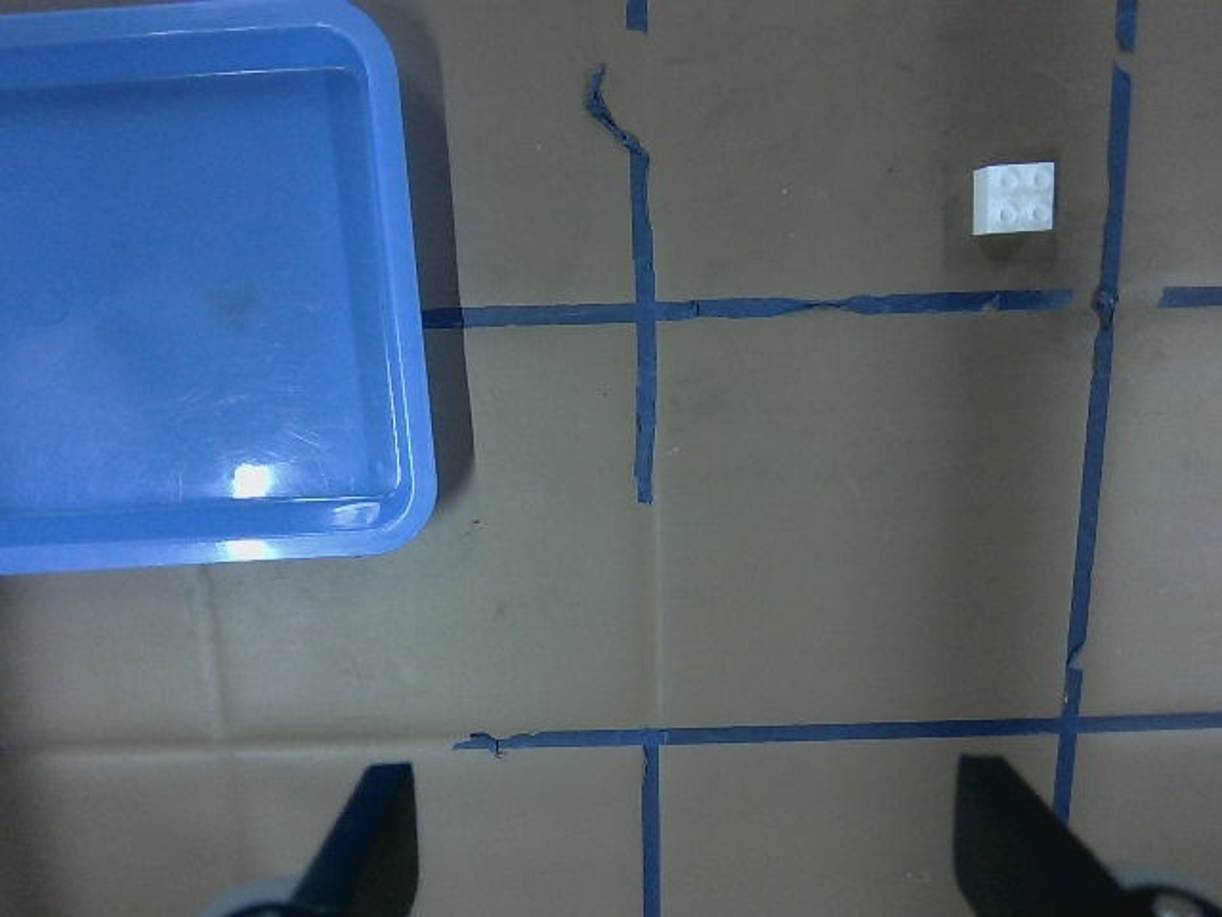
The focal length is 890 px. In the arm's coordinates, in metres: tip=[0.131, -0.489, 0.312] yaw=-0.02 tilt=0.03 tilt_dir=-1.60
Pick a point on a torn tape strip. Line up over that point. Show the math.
Torn tape strip: at (1177, 297)
Going straight down, the gripper lands at: (638, 482)
Offset right in the image ≈ 0.279 m
Offset up in the image ≈ 0.092 m
Image right, in the arm's axes = (cos(yaw), sin(yaw)) = (cos(-0.02), sin(-0.02)) = (1.000, -0.020)
Image up, in the arm's axes = (-sin(yaw), cos(yaw)) = (0.020, 1.000)
Move = offset right × image right + offset up × image up = 0.279 × (1.000, -0.020) + 0.092 × (0.020, 1.000) = (0.281, 0.086) m
Target = tip + move = (0.131, -0.489) + (0.281, 0.086) = (0.412, -0.403) m
Distance to move = √(0.281² + 0.086²) = 0.294 m
Lined up before moving (within 0.02 m)? 0.294 ≥ 0.02, so no
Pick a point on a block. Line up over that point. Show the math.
Block: at (1016, 191)
Going straight down, the gripper lands at: (638, 482)
Offset right in the image ≈ 0.184 m
Offset up in the image ≈ 0.143 m
Image right, in the arm's axes = (cos(yaw), sin(yaw)) = (cos(-0.02), sin(-0.02)) = (1.000, -0.020)
Image up, in the arm's axes = (-sin(yaw), cos(yaw)) = (0.020, 1.000)
Move = offset right × image right + offset up × image up = 0.184 × (1.000, -0.020) + 0.143 × (0.020, 1.000) = (0.187, 0.139) m
Target = tip + move = (0.131, -0.489) + (0.187, 0.139) = (0.318, -0.350) m
Distance to move = √(0.187² + 0.139²) = 0.233 m
Lined up before moving (within 0.02 m)? 0.233 ≥ 0.02, so no
